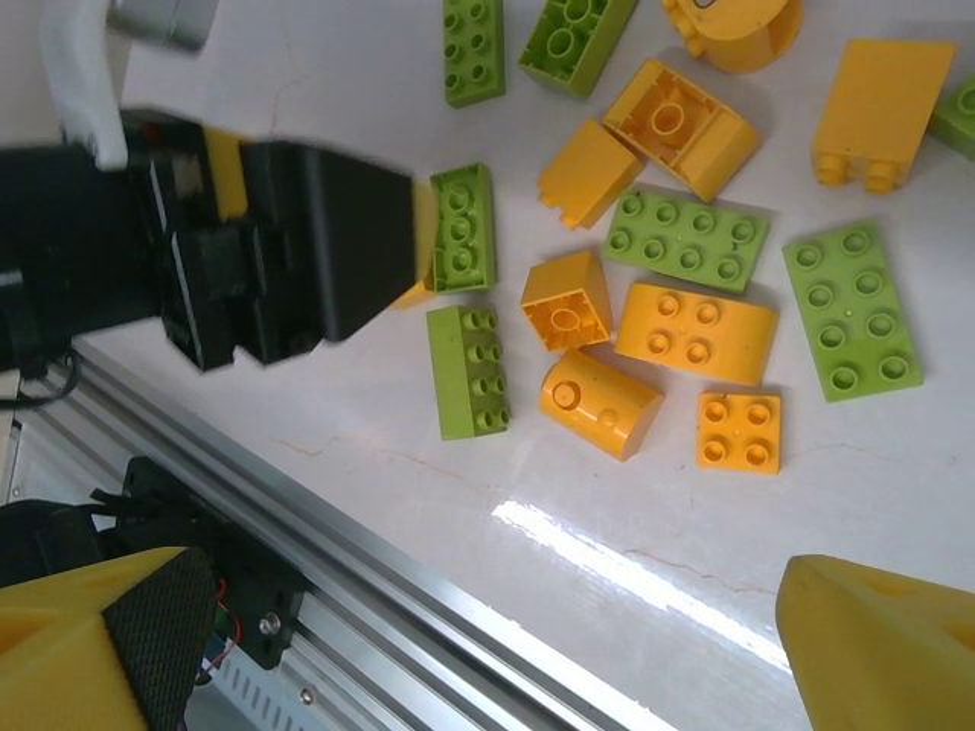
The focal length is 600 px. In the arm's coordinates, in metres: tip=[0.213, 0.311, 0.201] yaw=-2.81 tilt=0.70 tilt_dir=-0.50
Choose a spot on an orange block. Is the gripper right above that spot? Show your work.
Orange block: pixel (594, 399)
Where the gripper would land: (704, 457)
Offset right in the picture ≈ -0.042 m
Offset up in the picture ≈ 0.024 m
Picture right, in the arm's axes = (cos(yaw), sin(yaw)) = (cos(-2.81), sin(-2.81)) = (-0.946, -0.326)
Picture up, in the arm's axes = (-sin(yaw), cos(yaw)) = (0.326, -0.946)
Move = offset right · picture right + offset up · picture up = -0.042 · (-0.946, -0.326) + 0.024 · (0.326, -0.946) = (0.048, -0.009) m
Target = tip + move = (0.213, 0.311) + (0.048, -0.009) = (0.261, 0.302) m
Distance to move = √(0.048² + (-0.009)²) = 0.049 m
Lined up (within 0.02 m)? 0.049 ≥ 0.02, so no
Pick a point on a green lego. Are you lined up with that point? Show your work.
Green lego: pixel (858, 334)
Where the gripper would land: (704, 457)
Offset right in the picture ≈ 0.055 m
Offset up in the picture ≈ 0.050 m
Picture right, in the arm's axes = (cos(yaw), sin(yaw)) = (cos(-2.81), sin(-2.81)) = (-0.946, -0.326)
Picture up, in the arm's axes = (-sin(yaw), cos(yaw)) = (0.326, -0.946)
Move = offset right · picture right + offset up · picture up = 0.055 · (-0.946, -0.326) + 0.050 · (0.326, -0.946) = (-0.036, -0.065) m
Target = tip + move = (0.213, 0.311) + (-0.036, -0.065) = (0.177, 0.246) m
Distance to move = √((-0.036)² + (-0.065)²) = 0.074 m
Lined up (within 0.02 m)? 0.074 ≥ 0.02, so no
